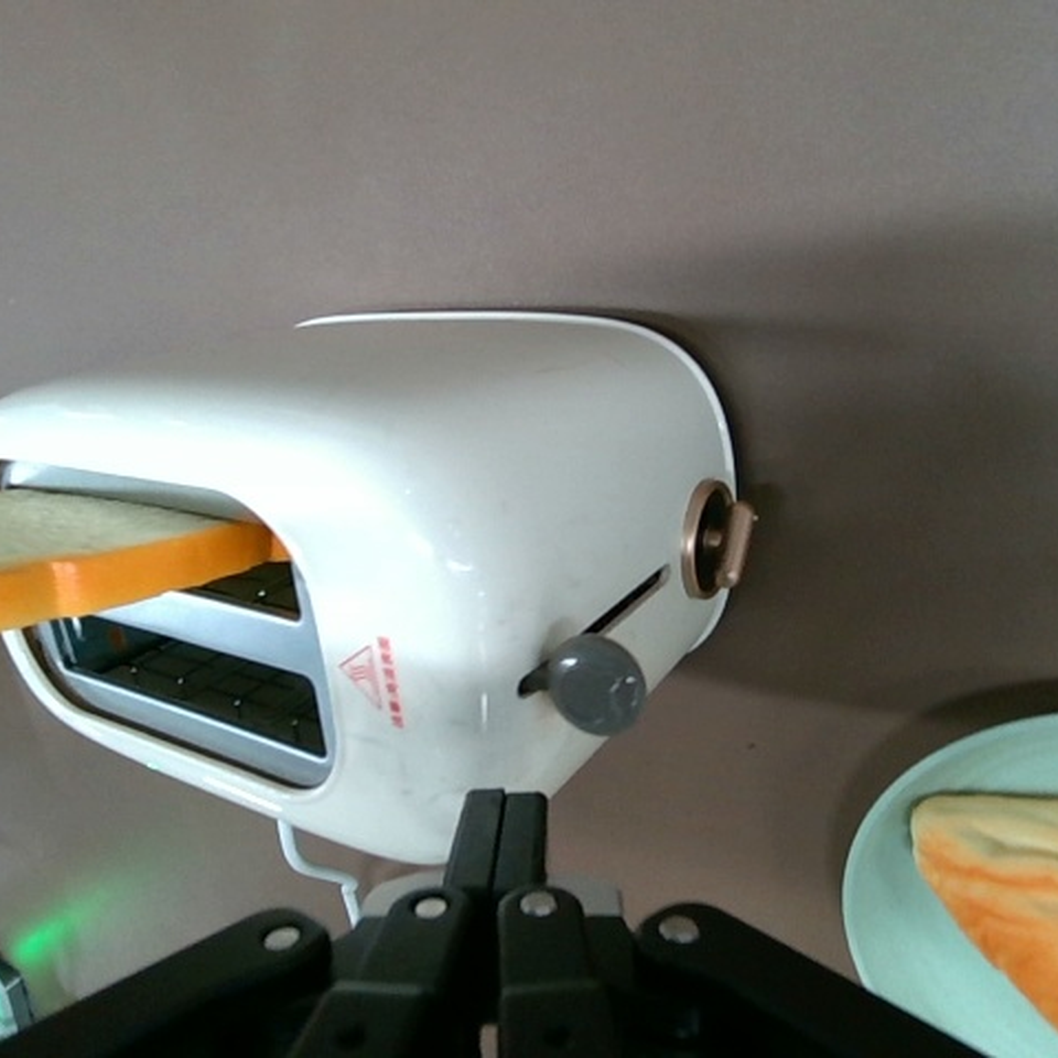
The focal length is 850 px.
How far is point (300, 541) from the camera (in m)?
0.195
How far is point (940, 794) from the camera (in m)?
0.298
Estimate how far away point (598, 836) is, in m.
0.402
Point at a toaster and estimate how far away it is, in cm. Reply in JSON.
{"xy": [501, 508], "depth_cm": 19.2}
